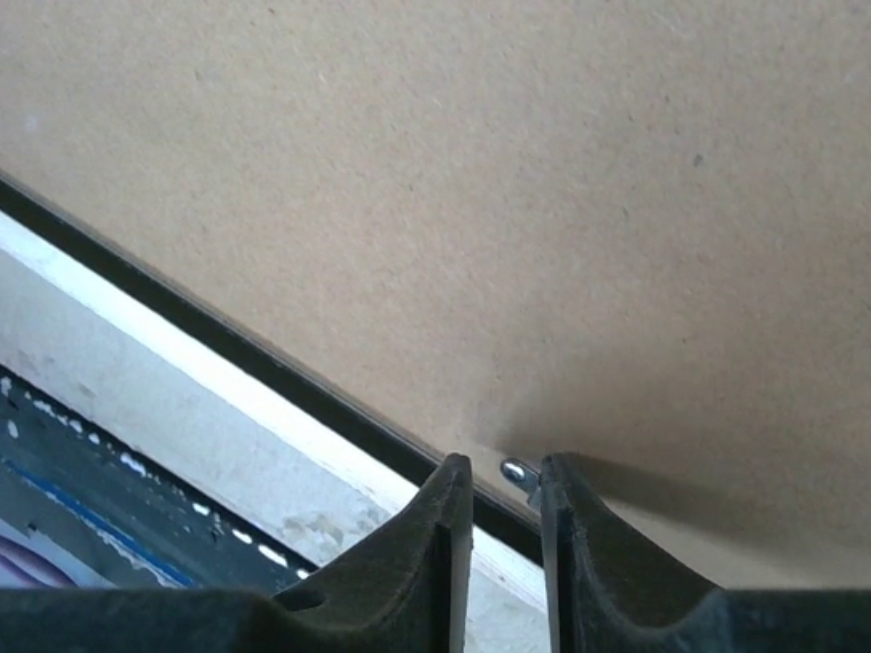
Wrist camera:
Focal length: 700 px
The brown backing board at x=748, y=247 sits 68 millimetres from the gripper's fingertips.
